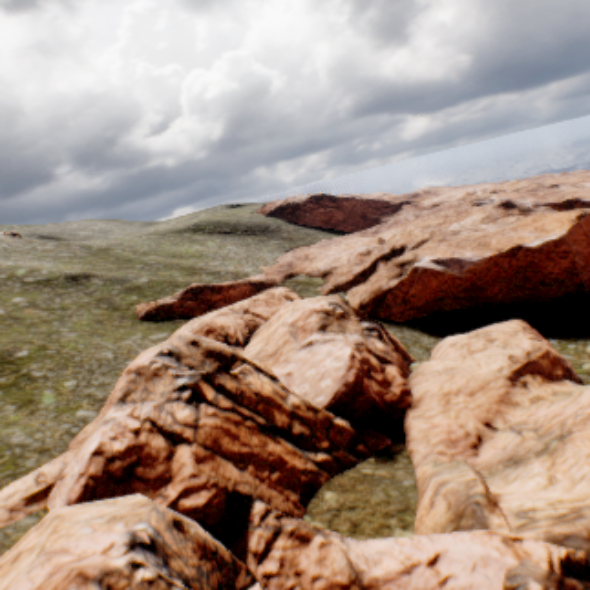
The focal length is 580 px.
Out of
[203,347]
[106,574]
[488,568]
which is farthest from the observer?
[203,347]

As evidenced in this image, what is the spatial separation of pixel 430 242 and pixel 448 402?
33.8 m

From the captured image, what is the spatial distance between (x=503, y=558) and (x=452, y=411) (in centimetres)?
1347

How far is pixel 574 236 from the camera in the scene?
63191 millimetres

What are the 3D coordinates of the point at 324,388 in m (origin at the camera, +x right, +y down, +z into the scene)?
(1.72, 5.72, 40.04)

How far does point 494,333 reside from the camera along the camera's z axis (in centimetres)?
4992

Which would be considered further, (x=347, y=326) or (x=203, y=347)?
(x=347, y=326)

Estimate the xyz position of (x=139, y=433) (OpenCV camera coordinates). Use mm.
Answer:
(-7854, 6663, 30313)

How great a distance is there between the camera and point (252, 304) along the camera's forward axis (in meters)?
57.8

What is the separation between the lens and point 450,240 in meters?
70.3

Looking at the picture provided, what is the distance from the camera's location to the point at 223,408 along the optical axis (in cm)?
3290

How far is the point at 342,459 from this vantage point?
35.8 meters

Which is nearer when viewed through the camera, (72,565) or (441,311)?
(72,565)

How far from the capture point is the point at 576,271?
64.7 meters

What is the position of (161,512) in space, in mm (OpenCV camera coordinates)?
(-4847, 7491, 22196)

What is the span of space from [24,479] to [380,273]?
151 feet

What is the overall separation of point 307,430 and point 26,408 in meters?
19.3

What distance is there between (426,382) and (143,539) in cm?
2657

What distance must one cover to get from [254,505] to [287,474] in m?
3.47

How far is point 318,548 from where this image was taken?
2765 cm

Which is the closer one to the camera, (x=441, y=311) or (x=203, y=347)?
(x=203, y=347)

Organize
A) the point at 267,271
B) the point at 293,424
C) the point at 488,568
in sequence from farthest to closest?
the point at 267,271, the point at 293,424, the point at 488,568

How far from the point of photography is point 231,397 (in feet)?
110
